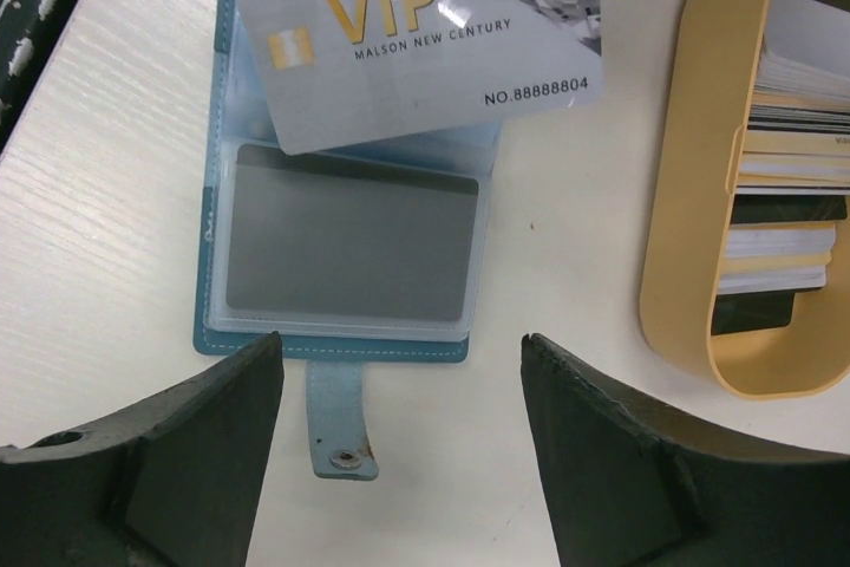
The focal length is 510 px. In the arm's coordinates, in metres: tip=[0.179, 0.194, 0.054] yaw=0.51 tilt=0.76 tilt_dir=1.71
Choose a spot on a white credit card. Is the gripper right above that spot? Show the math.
White credit card: at (381, 70)
Spot straight below the gripper: (368, 313)
Error right in the image ≈ -0.007 m (measured parallel to the ground, though from here the point appears right of the landing spot)
Error up in the image ≈ 0.073 m
Image right, in the arm's axes = (cos(yaw), sin(yaw)) = (cos(0.51), sin(0.51)) = (0.873, 0.488)
Image up, in the arm's axes = (-sin(yaw), cos(yaw)) = (-0.488, 0.873)
Move = error right × image right + error up × image up = -0.007 × (0.873, 0.488) + 0.073 × (-0.488, 0.873) = (-0.042, 0.060) m
Target = tip + move = (0.179, 0.194) + (-0.042, 0.060) = (0.137, 0.254) m
Distance to move = √((-0.042)² + 0.060²) = 0.073 m
Lined up (within 0.02 m)? 0.073 ≥ 0.02, so no
